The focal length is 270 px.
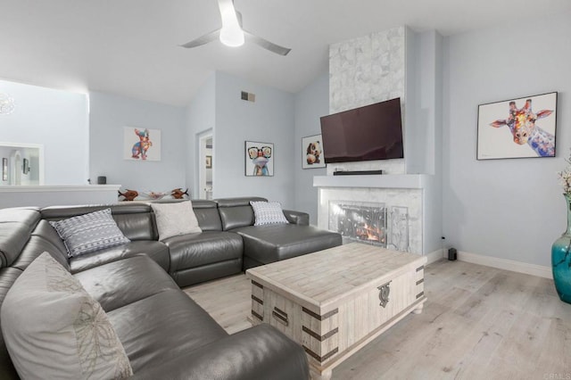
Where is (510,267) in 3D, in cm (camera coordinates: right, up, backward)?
(263, -90, -317)

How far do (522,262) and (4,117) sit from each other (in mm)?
8582

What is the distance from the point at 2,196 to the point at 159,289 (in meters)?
3.39

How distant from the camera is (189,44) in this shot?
2803mm

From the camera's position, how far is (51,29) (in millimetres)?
3572

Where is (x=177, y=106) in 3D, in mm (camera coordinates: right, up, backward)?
(-2433, 1873, -6105)

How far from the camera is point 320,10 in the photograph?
3533 millimetres

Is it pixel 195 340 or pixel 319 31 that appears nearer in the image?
pixel 195 340

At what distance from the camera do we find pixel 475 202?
3.46 m

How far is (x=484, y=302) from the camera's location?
233cm

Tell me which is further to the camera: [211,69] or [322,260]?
[211,69]

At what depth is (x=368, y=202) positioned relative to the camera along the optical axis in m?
3.86

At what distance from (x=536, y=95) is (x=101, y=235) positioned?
4635 millimetres

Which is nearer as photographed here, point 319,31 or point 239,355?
point 239,355

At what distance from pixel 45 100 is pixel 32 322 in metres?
6.85

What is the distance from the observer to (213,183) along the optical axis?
488 cm

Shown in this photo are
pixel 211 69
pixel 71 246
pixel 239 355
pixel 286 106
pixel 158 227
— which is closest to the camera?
pixel 239 355

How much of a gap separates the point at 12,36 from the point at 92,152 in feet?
6.58

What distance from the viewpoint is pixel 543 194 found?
2953 mm

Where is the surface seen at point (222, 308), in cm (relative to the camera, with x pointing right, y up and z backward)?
(-51, -96, -220)

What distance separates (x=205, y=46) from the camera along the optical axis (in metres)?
4.26

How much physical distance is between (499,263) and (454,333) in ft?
6.45

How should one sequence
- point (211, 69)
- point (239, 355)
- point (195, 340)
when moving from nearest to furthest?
point (239, 355) < point (195, 340) < point (211, 69)
